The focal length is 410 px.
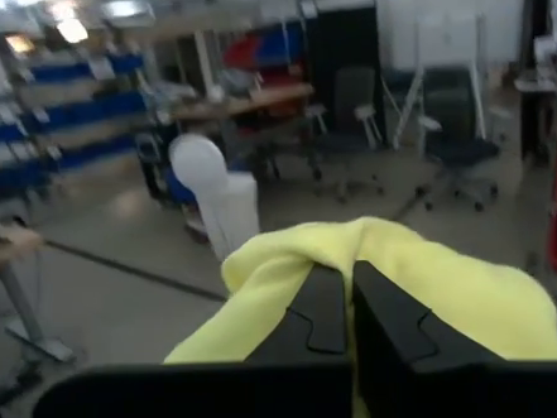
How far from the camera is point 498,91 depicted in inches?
141.88

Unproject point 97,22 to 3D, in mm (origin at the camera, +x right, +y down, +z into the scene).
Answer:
(-1539, -1606, 3659)

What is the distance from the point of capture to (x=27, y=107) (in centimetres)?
361.7

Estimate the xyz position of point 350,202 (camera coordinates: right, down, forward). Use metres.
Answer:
(0.625, -0.054, 3.483)

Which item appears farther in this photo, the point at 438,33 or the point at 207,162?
the point at 438,33

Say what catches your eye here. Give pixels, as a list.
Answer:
- yellow garment (347,249)

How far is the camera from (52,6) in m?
3.530

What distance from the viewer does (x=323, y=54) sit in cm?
379.9

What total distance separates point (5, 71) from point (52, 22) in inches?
21.62

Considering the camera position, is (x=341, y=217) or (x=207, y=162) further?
(x=341, y=217)

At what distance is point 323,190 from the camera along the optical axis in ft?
12.562

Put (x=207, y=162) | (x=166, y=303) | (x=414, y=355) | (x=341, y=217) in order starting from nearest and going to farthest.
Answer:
1. (x=414, y=355)
2. (x=207, y=162)
3. (x=166, y=303)
4. (x=341, y=217)

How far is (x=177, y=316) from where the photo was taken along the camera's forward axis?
252.1 centimetres

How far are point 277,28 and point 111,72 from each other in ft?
5.065

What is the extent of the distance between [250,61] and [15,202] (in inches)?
94.44

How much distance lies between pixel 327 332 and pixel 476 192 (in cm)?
366.2

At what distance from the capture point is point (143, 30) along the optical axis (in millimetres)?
3805

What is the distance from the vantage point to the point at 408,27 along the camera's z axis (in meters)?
3.885
